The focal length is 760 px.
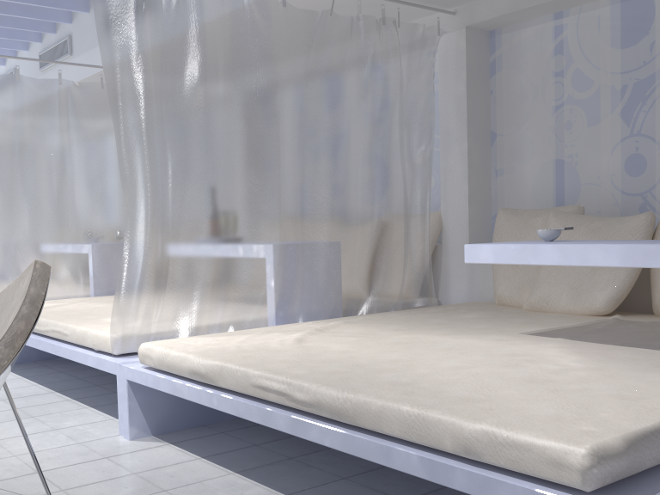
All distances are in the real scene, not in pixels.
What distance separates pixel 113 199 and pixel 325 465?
326cm

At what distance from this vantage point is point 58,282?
200 inches

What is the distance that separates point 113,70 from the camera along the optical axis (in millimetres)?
3035

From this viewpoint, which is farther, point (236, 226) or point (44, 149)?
point (44, 149)

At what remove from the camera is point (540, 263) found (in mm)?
2421

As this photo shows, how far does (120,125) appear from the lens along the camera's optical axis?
3070 mm

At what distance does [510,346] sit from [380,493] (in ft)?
2.11

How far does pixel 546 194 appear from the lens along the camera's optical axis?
4.07 metres

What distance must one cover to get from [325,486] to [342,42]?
2.21 m

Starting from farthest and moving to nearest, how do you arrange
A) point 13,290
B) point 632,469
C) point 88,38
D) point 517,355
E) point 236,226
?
point 88,38
point 236,226
point 517,355
point 13,290
point 632,469

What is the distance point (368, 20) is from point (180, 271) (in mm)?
1594

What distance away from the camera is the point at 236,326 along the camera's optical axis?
3.37 meters

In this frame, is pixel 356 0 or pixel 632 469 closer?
pixel 632 469

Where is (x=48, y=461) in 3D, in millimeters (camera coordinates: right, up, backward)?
(-1024, -780, -2712)

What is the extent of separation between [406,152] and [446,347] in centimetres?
174

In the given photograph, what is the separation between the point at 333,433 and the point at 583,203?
2.41 m

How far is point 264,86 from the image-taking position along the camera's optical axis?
341 cm

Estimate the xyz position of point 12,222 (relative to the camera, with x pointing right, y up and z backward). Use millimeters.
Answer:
(-2057, 164, -4874)

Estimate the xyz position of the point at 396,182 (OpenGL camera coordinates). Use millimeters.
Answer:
(340, 331, -3930)

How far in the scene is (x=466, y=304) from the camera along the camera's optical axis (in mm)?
3974

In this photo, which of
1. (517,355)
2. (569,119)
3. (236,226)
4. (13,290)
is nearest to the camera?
(13,290)

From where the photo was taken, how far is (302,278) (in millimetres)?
3640

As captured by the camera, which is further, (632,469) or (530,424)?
(530,424)
